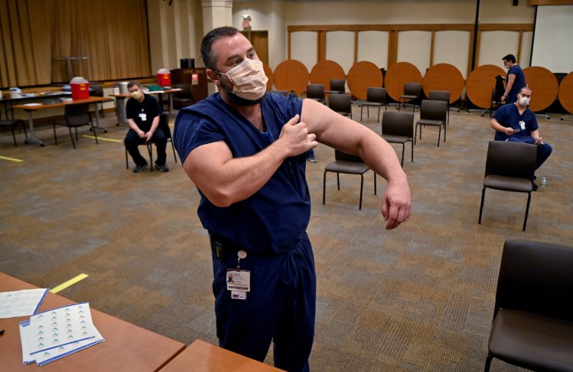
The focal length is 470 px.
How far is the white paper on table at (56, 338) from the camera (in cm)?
157.0
